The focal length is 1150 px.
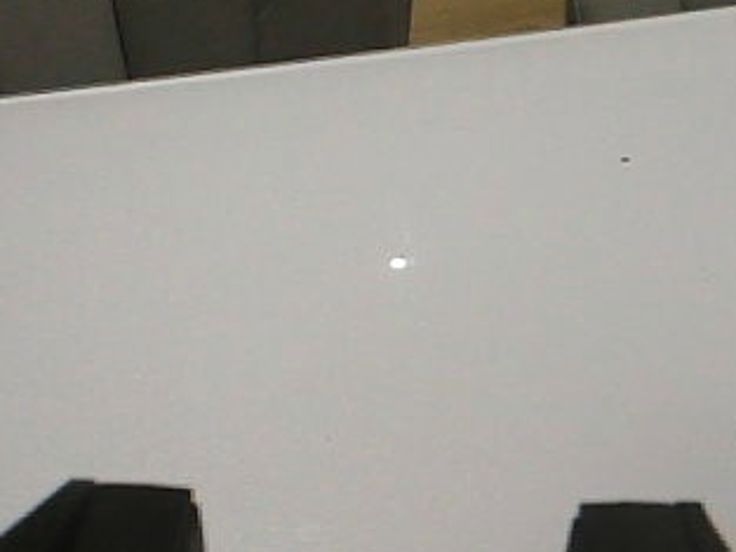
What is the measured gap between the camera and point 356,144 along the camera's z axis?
2.460 feet

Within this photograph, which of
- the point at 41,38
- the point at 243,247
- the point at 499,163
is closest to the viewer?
the point at 243,247

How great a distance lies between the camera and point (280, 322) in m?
0.607

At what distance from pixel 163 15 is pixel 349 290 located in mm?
542

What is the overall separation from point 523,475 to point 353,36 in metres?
0.604

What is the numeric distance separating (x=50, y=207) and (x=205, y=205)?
0.096 m

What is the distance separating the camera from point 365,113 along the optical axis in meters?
0.780

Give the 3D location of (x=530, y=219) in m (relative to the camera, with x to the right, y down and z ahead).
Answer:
(0.094, -0.033, 0.669)

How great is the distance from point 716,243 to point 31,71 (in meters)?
0.661

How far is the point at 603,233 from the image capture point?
0.651 m

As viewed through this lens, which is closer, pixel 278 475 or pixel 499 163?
pixel 278 475

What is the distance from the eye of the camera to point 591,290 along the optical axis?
61.1 centimetres

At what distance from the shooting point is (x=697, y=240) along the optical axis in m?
0.641

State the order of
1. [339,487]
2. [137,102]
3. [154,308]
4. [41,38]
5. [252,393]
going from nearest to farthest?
[339,487], [252,393], [154,308], [137,102], [41,38]

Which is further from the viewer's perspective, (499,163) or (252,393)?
(499,163)

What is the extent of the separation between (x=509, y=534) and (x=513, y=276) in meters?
0.182

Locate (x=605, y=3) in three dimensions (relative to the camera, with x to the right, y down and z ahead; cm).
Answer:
(19.1, -21.9, 93.0)

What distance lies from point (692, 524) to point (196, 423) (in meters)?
0.458

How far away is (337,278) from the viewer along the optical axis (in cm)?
63.3

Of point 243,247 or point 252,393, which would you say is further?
point 243,247

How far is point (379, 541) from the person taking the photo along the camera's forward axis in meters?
0.483

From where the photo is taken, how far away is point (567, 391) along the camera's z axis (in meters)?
0.549

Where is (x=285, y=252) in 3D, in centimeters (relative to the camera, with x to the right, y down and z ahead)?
(-4.7, -1.3, 65.7)
